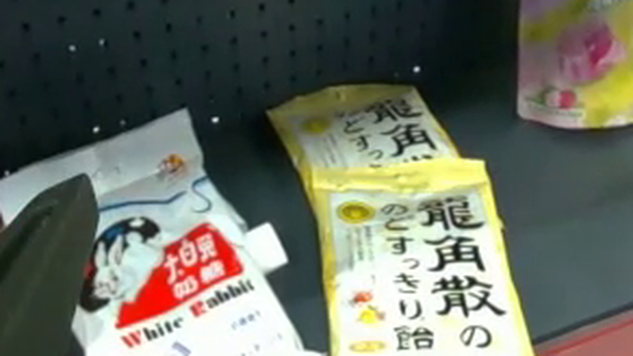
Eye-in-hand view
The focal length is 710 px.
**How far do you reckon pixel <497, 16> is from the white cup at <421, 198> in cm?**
I don't see a white cup.

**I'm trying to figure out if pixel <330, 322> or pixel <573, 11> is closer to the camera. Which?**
It's pixel <330, 322>.

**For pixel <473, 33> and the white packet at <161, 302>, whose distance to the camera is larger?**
Pixel <473, 33> is further.

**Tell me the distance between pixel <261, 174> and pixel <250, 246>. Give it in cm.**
It's about 10.0 centimetres.

